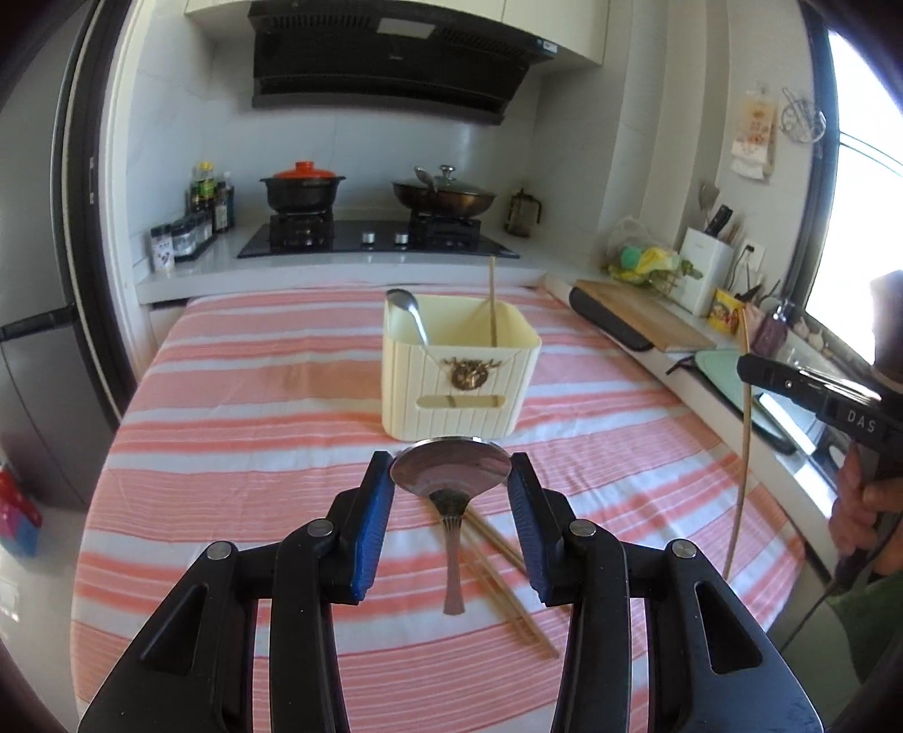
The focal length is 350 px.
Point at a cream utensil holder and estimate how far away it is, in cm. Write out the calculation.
Location: (456, 385)
Edge pixels: (382, 368), (533, 368)
Apparent size = 533 - 382 = 151 px
True size ≈ 15.6 cm
Depth = focal length × true size / apparent size = 350 × 15.6 / 151 = 36.2 cm
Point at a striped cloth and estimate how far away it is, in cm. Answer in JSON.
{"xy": [252, 418], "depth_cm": 36.6}
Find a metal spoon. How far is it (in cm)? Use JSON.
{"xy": [396, 296], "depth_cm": 40.6}
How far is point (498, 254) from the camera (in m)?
0.934
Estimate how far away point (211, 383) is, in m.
0.402
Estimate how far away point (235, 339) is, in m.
0.498
